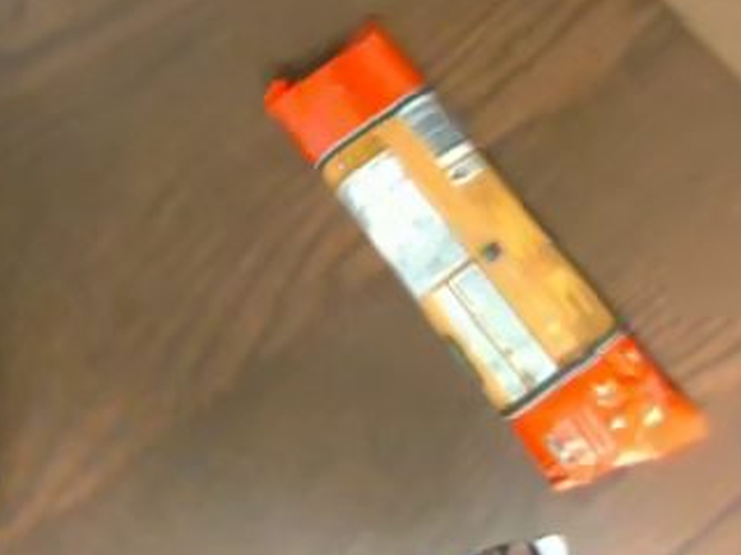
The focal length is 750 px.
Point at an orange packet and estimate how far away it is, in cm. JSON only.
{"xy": [598, 415], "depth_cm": 40.6}
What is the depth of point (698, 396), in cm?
43.6
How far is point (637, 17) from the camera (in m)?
0.48
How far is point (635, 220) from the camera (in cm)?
45.8
